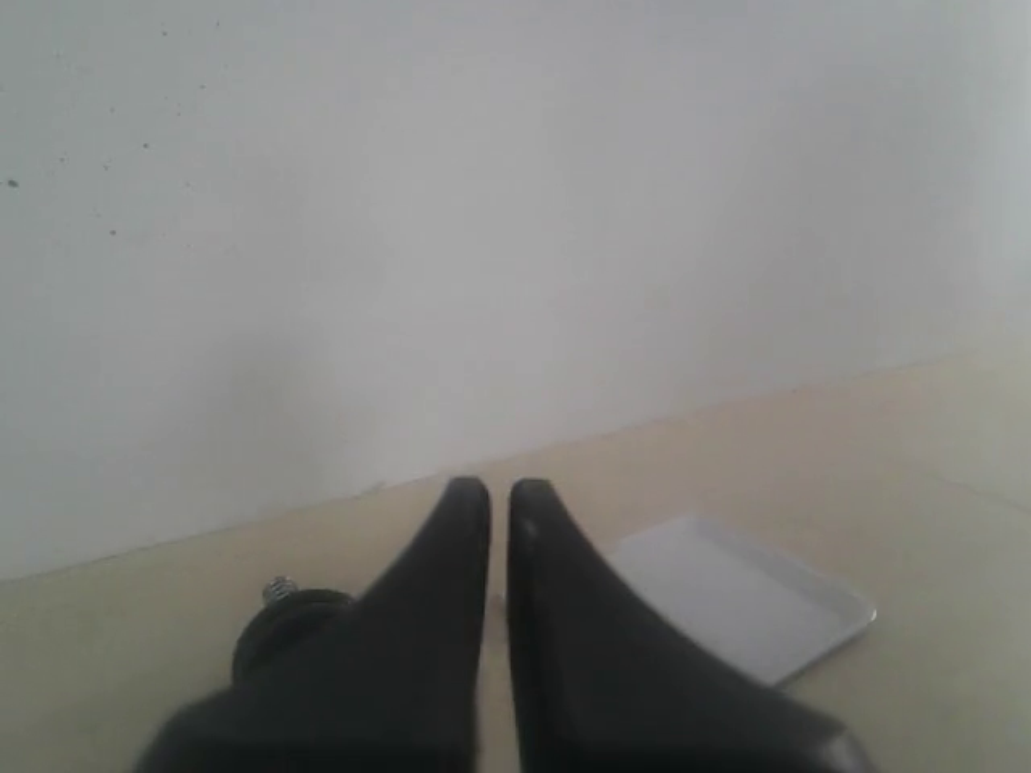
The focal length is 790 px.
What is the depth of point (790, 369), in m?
1.045
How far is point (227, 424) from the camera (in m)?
0.703
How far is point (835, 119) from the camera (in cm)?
92.1
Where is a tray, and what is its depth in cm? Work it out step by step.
Location: (741, 598)
Opposite edges: (623, 539), (834, 649)
Apparent size = √((834 − 623)² + (649 − 539)²) = 238 px
Actual size ≈ 19.2 cm
Distance from the camera = focal length × actual size / apparent size = 790 × 19.2 / 238 = 63.7 cm
